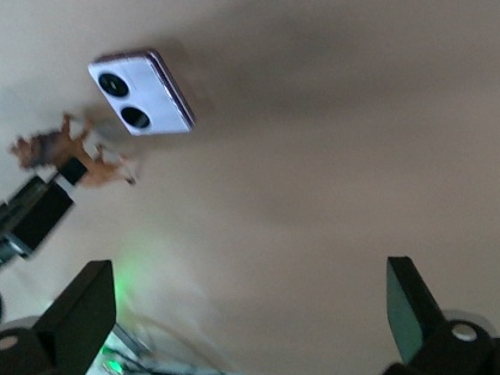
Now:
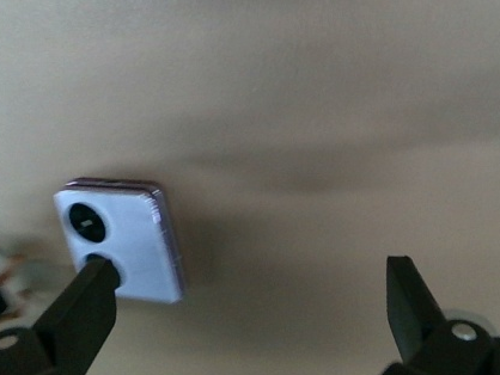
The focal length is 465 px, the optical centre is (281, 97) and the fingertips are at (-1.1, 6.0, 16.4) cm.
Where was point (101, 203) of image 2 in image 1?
[117, 70]
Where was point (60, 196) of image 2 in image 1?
[90, 70]
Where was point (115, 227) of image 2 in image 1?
[131, 85]
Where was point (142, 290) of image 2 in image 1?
[165, 126]
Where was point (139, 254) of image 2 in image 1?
[154, 102]
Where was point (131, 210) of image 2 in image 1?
[138, 71]
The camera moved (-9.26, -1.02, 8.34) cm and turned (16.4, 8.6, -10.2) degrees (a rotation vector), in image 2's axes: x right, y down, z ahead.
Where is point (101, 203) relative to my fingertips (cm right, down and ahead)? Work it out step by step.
Same point in image 1: (117, 70)
Lens distortion: small
Without the rotation = (117, 70) rotated by (-16.4, -8.6, 10.2) degrees = (26, 169)
Disparity in x = 26 - 101 = -75 px
Pixels from centre = 26 - 281 = -255 px
Depth = (focal length * move right - pixels from centre * move ahead) / disparity = (465 * (-9.26) - (-255) * 8.34) / (-75) = (-4305.9 - (-2126.7)) / (-75) = -2179.2 / (-75) = 29.1 cm
Right of the camera ~ -11.4 cm
Down from the camera ~ 6.7 cm
Offset = (right, down, depth) - fingertips = (-11.4, 6.7, 29.1) - (-1.1, 6.0, 16.4) = (-10.3, 0.7, 12.7) cm
Would closing now pinch that exact spot? no
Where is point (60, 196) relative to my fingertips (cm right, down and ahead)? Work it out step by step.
Same point in image 1: (90, 70)
Lens distortion: small
Without the rotation = (90, 70) rotated by (-16.4, -8.6, 10.2) degrees = (-5, 164)
Disparity in x = -5 - 60 = -65 px
Pixels from centre = -5 - 281 = -286 px
Depth = (focal length * move right - pixels from centre * move ahead) / disparity = (465 * (-9.26) - (-286) * 8.34) / (-65) = (-4305.9 - (-2385.24)) / (-65) = -1920.66 / (-65) = 29.5 cm
Right of the camera ~ -14.2 cm
Down from the camera ~ 6.4 cm
Offset = (right, down, depth) - fingertips = (-14.2, 6.4, 29.5) - (-1.1, 6.0, 16.4) = (-13.1, 0.4, 13.1) cm
Would closing now pinch that exact spot? no
